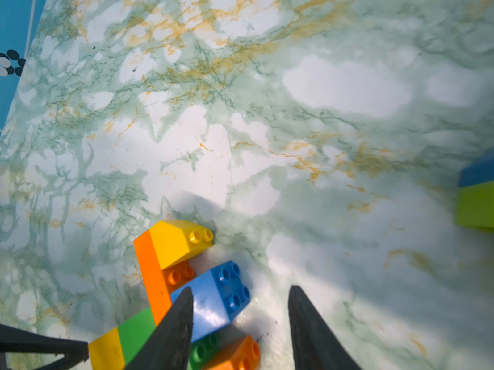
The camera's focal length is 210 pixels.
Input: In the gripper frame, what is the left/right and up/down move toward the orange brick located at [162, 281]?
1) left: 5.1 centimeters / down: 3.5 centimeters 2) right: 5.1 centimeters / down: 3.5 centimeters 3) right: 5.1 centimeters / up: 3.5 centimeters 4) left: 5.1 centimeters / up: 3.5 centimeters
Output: 1)
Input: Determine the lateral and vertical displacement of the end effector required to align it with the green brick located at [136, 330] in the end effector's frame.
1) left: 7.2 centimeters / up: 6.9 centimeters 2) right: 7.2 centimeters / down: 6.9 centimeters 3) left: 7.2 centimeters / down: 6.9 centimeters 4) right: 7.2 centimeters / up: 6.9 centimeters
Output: 3)
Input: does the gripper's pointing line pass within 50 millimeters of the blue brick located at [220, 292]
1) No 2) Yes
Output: 2)
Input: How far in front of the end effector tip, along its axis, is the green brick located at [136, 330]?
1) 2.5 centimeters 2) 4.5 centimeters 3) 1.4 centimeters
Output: 1)
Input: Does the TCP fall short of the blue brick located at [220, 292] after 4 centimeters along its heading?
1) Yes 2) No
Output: 2)
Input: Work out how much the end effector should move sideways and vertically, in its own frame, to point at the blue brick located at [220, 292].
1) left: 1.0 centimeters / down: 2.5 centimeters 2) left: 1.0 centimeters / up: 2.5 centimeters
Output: 1)
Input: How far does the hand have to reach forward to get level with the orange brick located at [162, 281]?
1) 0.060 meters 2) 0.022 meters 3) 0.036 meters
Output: 3)
